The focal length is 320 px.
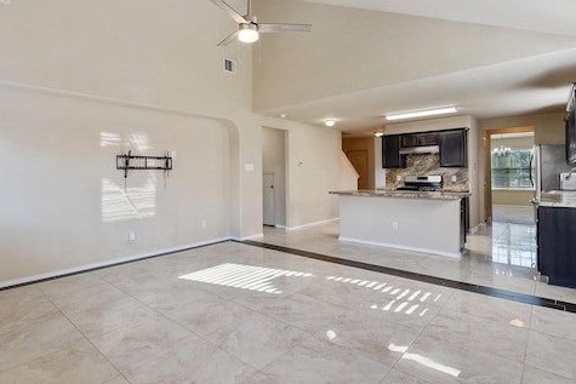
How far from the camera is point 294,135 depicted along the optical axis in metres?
7.24

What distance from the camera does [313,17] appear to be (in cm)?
504

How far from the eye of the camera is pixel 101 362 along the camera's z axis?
2.14 metres

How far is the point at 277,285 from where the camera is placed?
3.73 meters

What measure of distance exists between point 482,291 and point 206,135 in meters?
4.48

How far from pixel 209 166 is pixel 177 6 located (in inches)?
104

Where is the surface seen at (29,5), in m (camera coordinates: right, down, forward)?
(-2.89, -2.08, 3.23)

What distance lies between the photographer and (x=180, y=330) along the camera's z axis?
2.62 meters

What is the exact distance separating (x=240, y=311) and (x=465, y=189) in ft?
19.2

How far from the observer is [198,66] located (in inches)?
201

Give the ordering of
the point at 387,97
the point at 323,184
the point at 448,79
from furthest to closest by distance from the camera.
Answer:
1. the point at 323,184
2. the point at 387,97
3. the point at 448,79

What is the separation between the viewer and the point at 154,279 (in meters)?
3.84

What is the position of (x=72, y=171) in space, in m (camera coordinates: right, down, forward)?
(-2.79, -0.26, 3.90)

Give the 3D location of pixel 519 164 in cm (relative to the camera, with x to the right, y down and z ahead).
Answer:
(748, -95, 1146)

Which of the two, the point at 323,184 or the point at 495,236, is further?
the point at 323,184

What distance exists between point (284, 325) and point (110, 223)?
3.00 metres

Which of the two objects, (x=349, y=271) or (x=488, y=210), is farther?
(x=488, y=210)

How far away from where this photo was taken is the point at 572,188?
243 inches

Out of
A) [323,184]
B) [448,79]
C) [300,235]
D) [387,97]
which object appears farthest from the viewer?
[323,184]

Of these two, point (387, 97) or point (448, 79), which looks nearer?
point (448, 79)

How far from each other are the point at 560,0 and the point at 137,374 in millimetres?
4064

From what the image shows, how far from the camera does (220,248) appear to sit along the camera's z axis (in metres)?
5.41

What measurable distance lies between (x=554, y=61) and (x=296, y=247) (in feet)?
13.2
